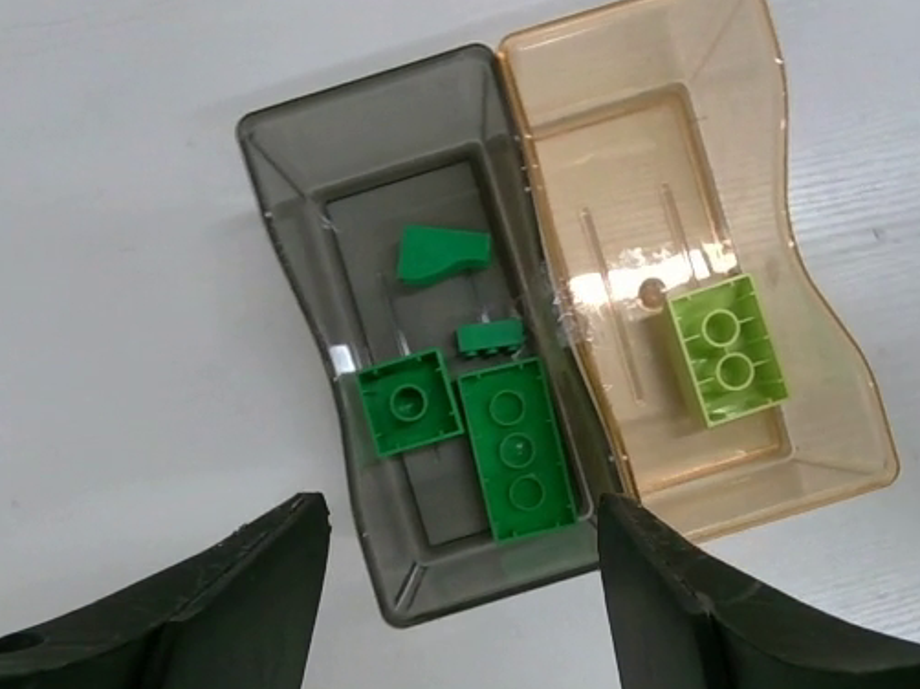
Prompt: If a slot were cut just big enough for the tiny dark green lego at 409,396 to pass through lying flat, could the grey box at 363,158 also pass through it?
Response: No.

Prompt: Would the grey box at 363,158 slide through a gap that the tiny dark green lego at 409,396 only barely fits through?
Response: No.

